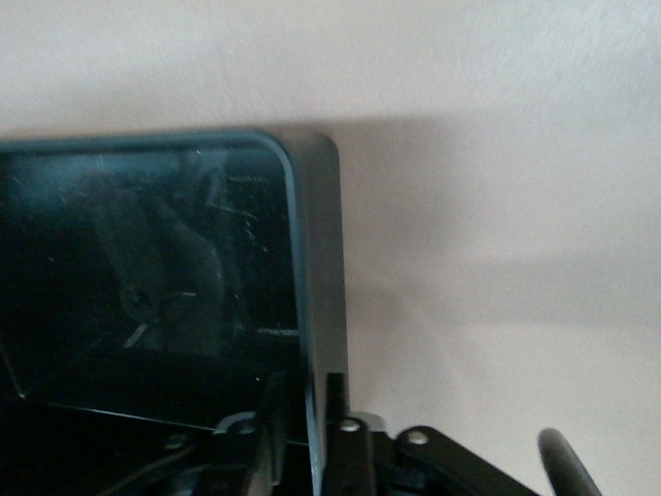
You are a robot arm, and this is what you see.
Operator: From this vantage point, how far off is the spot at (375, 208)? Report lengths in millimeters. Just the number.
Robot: 225
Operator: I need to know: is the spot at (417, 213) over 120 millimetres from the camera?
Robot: Yes.
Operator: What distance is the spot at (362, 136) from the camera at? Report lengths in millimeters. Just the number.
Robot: 214
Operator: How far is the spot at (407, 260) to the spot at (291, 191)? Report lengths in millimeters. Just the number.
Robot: 117
